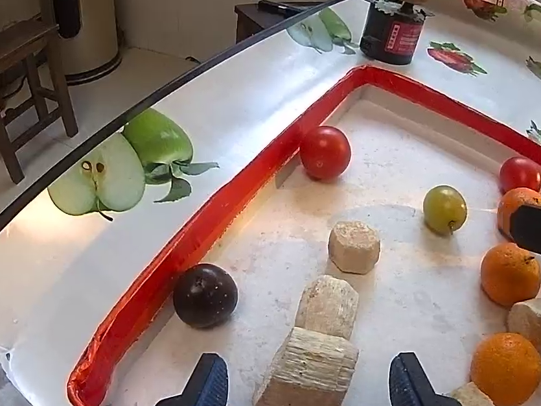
Question: Along the image's horizontal, which way should someone push the dark plum to move it toward the green fruit located at (446, 209), right or left?
[1] right [2] left
Answer: [1] right

Question: At a constant speed, which of the green fruit located at (446, 209) or the beige chunk would the camera reach later if heading straight for it?
[1] the beige chunk [2] the green fruit
Answer: [2] the green fruit

Question: If a cursor moved straight across the picture from right to left, would it pass the dark plum before the green fruit located at (446, 209)?
[1] no [2] yes
Answer: [1] no

Question: Rotating the picture 90 degrees counterclockwise, which would sit farther right, the green fruit located at (446, 209) or the beige chunk?
[1] the beige chunk [2] the green fruit
Answer: [1] the beige chunk

